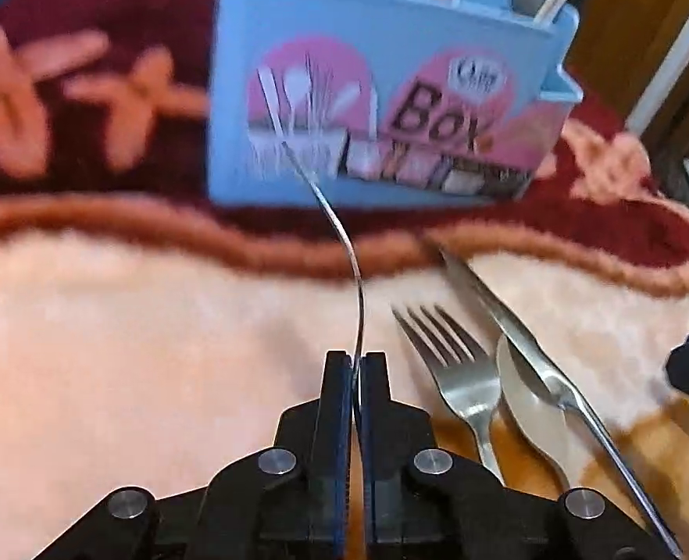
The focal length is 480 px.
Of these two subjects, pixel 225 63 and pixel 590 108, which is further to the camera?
pixel 590 108

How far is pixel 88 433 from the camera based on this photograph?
14.2 centimetres

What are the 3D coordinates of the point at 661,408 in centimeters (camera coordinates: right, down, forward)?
(15.9, 6.9, 20.0)

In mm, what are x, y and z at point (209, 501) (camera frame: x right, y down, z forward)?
(-22, 36, 71)

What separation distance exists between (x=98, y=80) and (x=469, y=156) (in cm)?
22.1

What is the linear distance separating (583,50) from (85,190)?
1.517 m

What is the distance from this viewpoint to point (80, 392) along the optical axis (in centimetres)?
14.9

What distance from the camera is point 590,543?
2.26 inches

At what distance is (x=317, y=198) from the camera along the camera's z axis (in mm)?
227

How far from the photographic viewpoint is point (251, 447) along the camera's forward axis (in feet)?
0.510

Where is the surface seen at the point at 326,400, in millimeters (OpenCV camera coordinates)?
(-4, 26, 101)

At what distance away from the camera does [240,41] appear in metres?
0.160

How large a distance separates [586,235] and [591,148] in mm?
120

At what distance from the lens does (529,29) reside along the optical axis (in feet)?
0.567

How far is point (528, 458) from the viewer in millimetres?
173

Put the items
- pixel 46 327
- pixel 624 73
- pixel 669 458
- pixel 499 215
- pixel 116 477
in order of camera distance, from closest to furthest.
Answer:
pixel 116 477
pixel 46 327
pixel 669 458
pixel 499 215
pixel 624 73

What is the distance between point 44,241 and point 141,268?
4.7cm

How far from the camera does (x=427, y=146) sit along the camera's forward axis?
0.216m

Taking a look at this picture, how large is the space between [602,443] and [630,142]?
30.6cm

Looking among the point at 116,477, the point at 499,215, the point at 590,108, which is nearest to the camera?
the point at 116,477

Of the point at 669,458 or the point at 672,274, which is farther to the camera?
the point at 672,274

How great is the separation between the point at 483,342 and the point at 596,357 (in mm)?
65

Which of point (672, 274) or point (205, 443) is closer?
point (205, 443)
